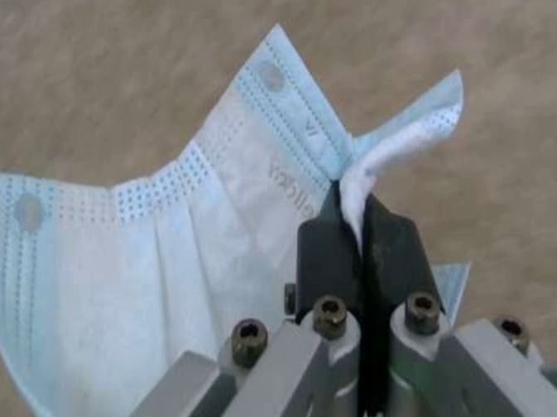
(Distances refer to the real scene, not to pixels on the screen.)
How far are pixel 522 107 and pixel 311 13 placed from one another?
0.695 ft

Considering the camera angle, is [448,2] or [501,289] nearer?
[501,289]

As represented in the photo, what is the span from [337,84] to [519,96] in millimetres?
169

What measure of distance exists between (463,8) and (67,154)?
0.388 metres

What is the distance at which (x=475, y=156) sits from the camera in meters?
0.335

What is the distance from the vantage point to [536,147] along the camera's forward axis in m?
0.336

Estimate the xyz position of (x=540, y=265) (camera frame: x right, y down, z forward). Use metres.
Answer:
(0.202, 0.033, 0.296)

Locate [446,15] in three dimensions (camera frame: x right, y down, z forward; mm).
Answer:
(170, -147, 398)

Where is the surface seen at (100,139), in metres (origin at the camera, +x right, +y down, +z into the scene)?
(-0.152, -0.045, 0.362)

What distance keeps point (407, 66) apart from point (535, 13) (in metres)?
0.150

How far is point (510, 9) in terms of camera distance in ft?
1.301

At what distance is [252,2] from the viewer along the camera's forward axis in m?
0.417

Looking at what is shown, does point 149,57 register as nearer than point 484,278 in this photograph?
No

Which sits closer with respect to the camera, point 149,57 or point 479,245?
point 479,245

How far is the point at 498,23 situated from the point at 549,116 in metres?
0.092

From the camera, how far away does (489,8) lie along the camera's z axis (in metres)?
0.399

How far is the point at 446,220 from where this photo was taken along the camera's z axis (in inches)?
12.38

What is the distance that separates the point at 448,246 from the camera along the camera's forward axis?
0.306 m

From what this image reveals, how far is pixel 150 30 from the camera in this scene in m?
0.408

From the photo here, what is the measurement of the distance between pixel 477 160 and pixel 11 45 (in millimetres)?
438

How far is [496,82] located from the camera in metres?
0.364
